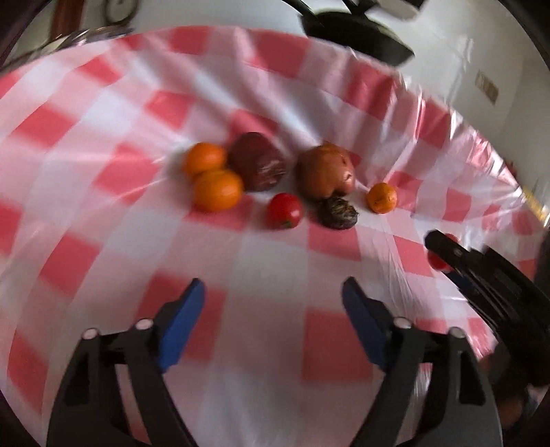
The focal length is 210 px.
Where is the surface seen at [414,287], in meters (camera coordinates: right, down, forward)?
(0.147, 0.064, 0.180)

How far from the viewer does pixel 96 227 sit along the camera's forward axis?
5.64 inches

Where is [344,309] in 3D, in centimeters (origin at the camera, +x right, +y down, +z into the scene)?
(5.5, 6.5, 15.0)

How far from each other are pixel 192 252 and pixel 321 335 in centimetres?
11.5

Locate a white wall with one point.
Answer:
[443, 65]

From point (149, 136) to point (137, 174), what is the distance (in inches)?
1.71

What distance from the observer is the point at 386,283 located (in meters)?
0.18

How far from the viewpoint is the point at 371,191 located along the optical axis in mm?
247

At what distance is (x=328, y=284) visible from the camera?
165mm

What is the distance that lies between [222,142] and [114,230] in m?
0.16

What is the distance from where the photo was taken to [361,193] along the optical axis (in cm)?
26.9

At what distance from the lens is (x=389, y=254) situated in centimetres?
20.7

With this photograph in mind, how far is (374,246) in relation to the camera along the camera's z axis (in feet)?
0.69

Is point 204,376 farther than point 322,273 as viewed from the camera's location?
No

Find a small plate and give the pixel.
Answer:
(487, 87)

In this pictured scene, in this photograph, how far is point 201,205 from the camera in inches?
7.05

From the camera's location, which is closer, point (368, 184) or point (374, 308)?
point (374, 308)

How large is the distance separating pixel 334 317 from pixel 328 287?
1.05 inches

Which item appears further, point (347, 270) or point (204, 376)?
point (347, 270)
